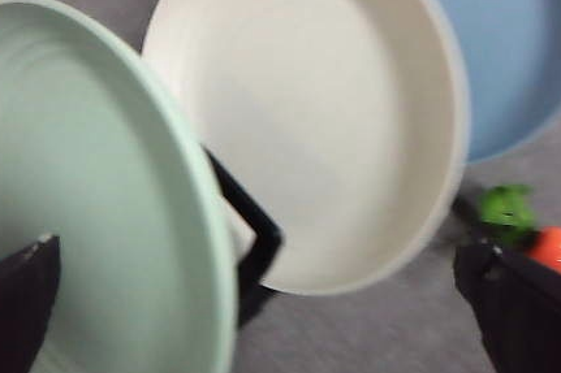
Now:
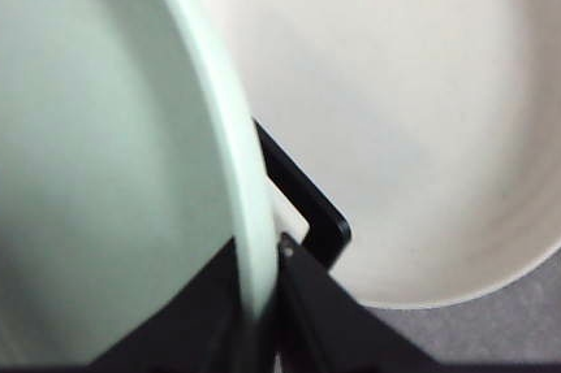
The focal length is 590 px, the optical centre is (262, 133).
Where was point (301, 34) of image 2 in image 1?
[252, 94]
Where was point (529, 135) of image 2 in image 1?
[403, 167]
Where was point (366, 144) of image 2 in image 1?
[299, 175]
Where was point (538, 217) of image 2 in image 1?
[409, 223]
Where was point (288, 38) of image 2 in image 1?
[242, 97]
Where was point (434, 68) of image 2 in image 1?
[343, 120]
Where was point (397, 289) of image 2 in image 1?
[322, 280]
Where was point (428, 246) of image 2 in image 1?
[342, 248]
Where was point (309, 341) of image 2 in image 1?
on the gripper
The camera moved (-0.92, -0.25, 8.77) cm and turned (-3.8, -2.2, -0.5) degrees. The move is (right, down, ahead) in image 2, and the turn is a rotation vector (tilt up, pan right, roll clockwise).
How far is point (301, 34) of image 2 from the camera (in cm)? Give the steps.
In image 1: (252, 94)
Lens distortion: small
Corrected for the turn = (252, 94) rotated by (3.8, 2.2, 0.5) degrees = (275, 54)
Parallax in x = 275 - 301 = -26 px
Pixels from centre = 275 - 262 = 13 px
Depth = (focal length * move right - pixels from centre * move ahead) / parallax = (590 * (-0.92) - 13 * 8.77) / (-26) = (-542.8 - 114.01) / (-26) = -656.81 / (-26) = 25.3 cm
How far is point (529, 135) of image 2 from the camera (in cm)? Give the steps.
In image 1: (403, 167)
Lens distortion: small
Corrected for the turn = (403, 167) rotated by (3.8, 2.2, 0.5) degrees = (427, 129)
Parallax in x = 427 - 529 = -102 px
Pixels from centre = 427 - 262 = 165 px
Depth = (focal length * move right - pixels from centre * move ahead) / parallax = (590 * (-0.92) - 165 * 8.77) / (-102) = (-542.8 - 1447.05) / (-102) = -1989.85 / (-102) = 19.5 cm
